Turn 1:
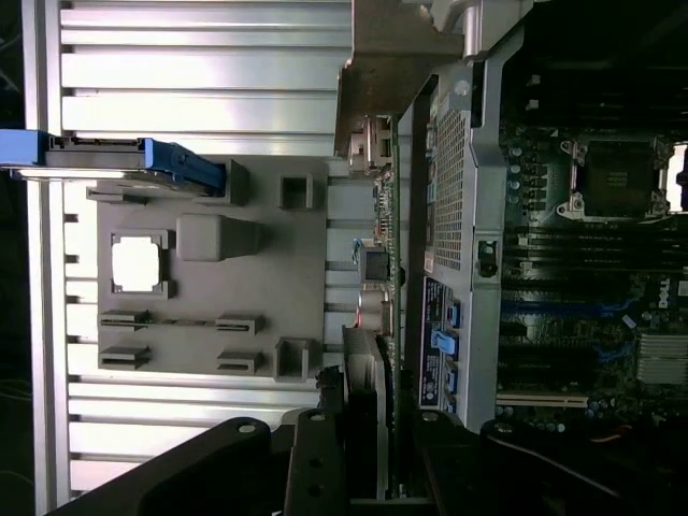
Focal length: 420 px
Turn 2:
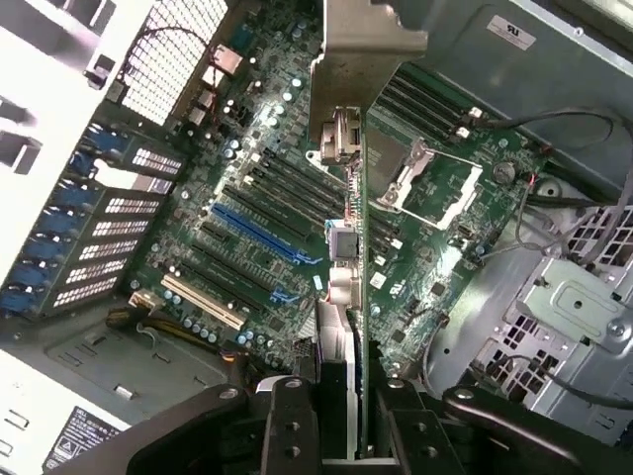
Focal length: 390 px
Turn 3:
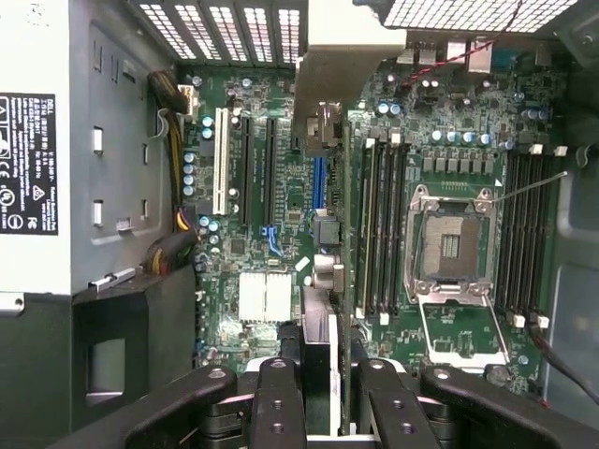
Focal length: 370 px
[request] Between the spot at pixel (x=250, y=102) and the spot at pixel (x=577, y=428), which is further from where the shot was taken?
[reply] spot at pixel (x=250, y=102)
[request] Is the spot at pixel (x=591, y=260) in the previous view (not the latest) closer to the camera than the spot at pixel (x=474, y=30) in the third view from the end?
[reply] No
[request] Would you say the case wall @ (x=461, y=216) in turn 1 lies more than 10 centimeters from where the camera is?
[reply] Yes
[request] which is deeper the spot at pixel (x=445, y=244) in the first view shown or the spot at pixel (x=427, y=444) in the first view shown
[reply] spot at pixel (x=445, y=244) in the first view shown
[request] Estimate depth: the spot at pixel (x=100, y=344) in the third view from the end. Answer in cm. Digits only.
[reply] 40.8
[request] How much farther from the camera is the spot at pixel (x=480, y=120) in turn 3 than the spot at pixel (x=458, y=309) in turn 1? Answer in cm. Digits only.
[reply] 5.6
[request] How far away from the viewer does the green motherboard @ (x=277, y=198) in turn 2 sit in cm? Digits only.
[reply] 35.7
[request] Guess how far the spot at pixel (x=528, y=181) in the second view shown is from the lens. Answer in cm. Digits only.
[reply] 35.2
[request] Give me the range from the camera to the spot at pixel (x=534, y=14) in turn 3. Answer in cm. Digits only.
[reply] 24.3
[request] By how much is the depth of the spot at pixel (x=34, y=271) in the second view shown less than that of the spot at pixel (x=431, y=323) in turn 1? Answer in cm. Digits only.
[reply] 13.1
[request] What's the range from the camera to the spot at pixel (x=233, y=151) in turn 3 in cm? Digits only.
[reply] 30.9
